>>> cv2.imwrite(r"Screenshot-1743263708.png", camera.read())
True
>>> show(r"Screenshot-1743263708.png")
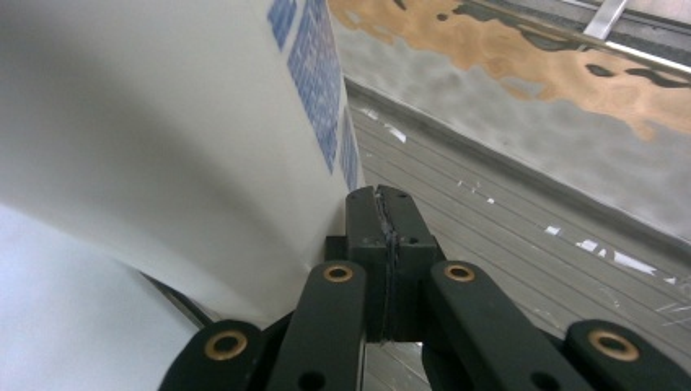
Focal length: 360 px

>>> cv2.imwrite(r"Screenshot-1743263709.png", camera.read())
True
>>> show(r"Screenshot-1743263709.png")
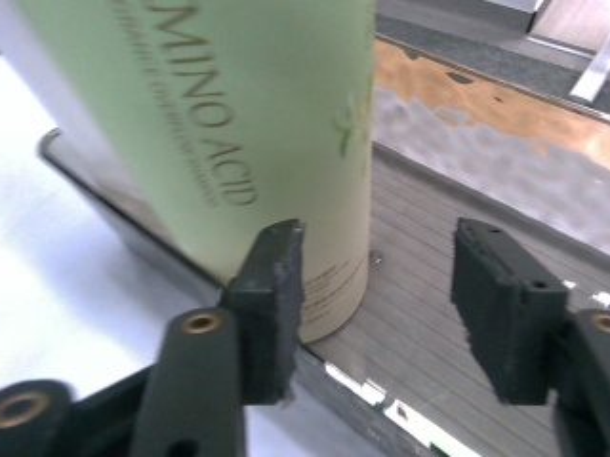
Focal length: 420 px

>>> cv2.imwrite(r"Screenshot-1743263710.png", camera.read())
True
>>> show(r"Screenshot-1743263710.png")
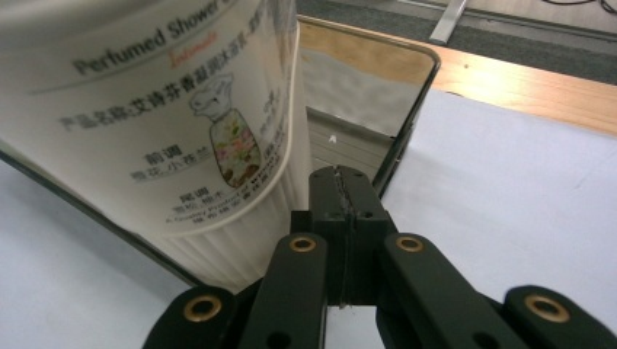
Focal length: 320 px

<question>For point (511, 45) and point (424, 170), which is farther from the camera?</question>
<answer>point (511, 45)</answer>
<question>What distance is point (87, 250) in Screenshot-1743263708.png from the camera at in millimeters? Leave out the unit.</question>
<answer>184</answer>
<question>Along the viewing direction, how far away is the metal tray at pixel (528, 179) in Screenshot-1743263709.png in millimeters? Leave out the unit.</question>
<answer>210</answer>
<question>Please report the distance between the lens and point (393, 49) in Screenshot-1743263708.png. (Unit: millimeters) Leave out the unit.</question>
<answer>190</answer>
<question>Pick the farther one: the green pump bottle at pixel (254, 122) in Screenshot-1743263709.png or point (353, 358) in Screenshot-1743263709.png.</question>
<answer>point (353, 358) in Screenshot-1743263709.png</answer>
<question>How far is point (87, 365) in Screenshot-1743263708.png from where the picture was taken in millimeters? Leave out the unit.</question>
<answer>156</answer>
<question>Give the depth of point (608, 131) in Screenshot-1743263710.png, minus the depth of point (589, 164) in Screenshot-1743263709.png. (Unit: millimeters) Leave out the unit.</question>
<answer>59</answer>
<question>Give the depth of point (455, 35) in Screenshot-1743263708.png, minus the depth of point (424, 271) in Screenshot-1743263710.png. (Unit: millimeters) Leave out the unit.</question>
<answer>97</answer>
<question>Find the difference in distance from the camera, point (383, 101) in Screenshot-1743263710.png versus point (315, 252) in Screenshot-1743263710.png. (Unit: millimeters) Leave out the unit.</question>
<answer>137</answer>
